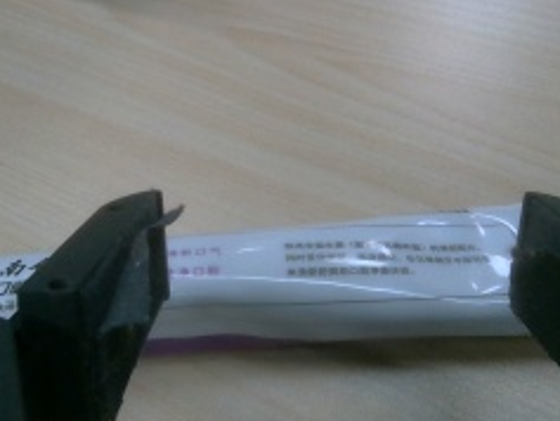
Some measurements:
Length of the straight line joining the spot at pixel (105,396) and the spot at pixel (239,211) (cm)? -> 10.6 centimetres
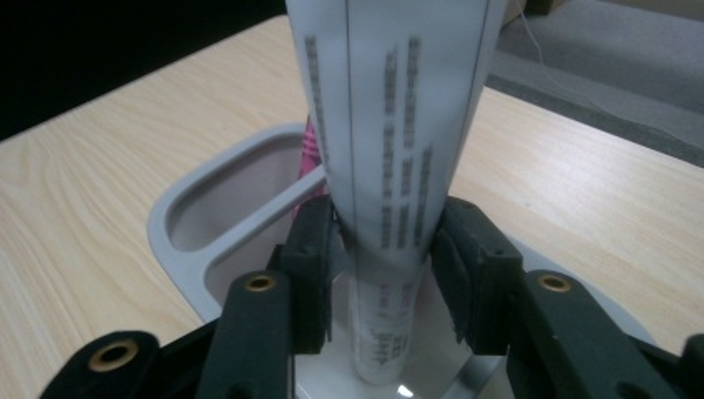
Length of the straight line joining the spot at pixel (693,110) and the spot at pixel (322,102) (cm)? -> 177.3 centimetres
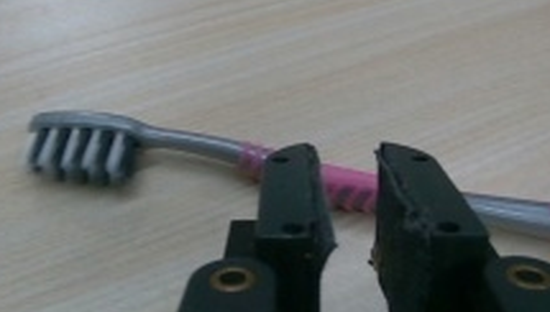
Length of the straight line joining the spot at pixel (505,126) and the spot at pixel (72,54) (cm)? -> 13.4 centimetres
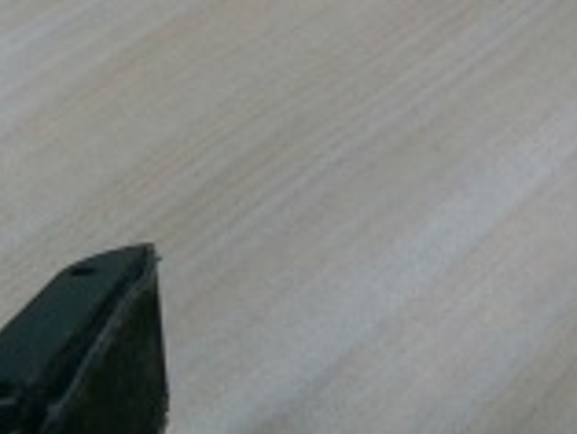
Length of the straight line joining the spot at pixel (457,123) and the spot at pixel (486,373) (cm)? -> 5.1 centimetres
